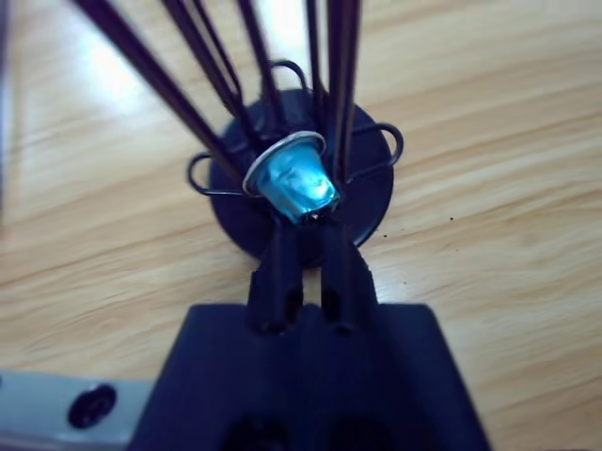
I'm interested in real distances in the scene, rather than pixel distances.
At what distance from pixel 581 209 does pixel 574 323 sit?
2.60 inches

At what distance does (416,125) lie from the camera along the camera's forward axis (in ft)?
0.57

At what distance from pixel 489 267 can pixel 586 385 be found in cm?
8.1

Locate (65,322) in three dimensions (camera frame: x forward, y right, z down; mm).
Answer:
(167, -148, 51)

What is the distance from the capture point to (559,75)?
0.570 ft

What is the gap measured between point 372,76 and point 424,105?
0.04 m

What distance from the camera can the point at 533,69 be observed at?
0.574 ft

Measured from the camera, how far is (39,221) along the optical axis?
0.582 feet

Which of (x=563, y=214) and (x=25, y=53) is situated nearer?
(x=563, y=214)

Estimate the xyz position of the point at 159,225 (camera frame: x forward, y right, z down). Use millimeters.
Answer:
(173, -92, -9)

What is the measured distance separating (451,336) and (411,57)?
174mm

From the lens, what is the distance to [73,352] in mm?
164

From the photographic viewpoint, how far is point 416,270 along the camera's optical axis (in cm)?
16.0

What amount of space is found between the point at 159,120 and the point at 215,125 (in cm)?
3.8

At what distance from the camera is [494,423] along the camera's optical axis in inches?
5.70

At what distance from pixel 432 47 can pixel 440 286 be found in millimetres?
154

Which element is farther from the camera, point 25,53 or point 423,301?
point 25,53

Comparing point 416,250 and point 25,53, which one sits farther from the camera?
point 25,53

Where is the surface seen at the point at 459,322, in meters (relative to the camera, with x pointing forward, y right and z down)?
(0.154, 0.083, 0.046)

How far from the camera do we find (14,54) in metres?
0.20

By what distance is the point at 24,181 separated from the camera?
0.18 meters
